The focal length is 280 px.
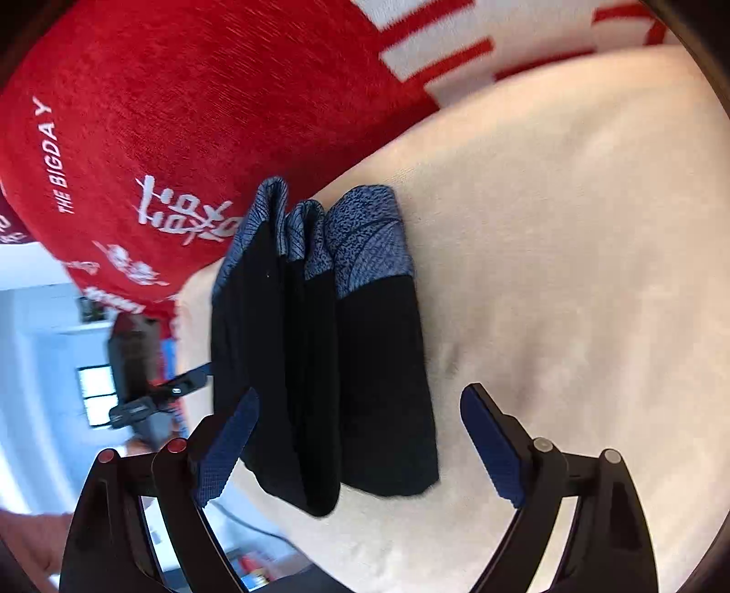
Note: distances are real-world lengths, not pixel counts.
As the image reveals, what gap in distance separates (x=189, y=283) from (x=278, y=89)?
23.96 inches

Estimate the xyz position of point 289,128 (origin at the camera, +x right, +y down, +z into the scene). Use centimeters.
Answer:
(-4.6, -12.2, 15.6)

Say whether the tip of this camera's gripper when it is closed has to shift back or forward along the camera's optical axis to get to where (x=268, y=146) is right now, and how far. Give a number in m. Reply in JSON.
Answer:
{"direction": "forward", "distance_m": 0.043}

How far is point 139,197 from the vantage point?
22.1cm

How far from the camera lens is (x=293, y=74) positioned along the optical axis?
11.0 cm

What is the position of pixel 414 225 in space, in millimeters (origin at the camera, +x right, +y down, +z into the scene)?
(33, -50, 158)

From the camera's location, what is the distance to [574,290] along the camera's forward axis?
0.094 meters

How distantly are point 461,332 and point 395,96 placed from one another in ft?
0.479

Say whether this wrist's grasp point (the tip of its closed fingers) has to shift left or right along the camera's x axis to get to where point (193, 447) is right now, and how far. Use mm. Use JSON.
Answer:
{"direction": "left", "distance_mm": 51}

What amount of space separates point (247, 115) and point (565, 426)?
24.7 cm

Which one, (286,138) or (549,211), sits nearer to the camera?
(549,211)

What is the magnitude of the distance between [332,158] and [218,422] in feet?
0.642

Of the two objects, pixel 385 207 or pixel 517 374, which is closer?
pixel 517 374

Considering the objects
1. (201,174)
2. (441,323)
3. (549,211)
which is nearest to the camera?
(549,211)

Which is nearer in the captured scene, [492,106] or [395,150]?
[492,106]

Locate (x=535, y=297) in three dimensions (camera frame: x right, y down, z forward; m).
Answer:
(0.079, -0.006, 0.108)

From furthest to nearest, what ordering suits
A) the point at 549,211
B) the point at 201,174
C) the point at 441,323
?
the point at 201,174 → the point at 441,323 → the point at 549,211

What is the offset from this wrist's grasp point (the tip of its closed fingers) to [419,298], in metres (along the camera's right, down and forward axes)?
(0.033, -0.043, 0.026)

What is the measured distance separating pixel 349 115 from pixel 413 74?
52 millimetres

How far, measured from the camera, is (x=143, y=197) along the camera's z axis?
0.221m

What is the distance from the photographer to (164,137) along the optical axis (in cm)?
14.4

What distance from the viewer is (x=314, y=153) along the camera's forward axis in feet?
0.616

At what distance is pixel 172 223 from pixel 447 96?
1.128 ft

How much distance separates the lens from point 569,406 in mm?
92

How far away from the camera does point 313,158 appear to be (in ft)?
0.636

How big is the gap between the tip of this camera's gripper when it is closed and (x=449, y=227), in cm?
9.5

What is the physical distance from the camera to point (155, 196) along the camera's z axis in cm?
22.5
